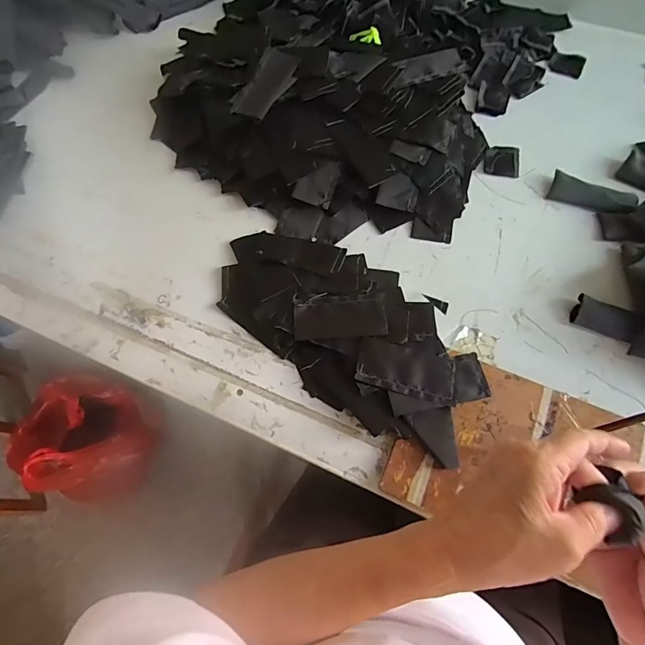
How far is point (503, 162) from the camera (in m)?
0.591
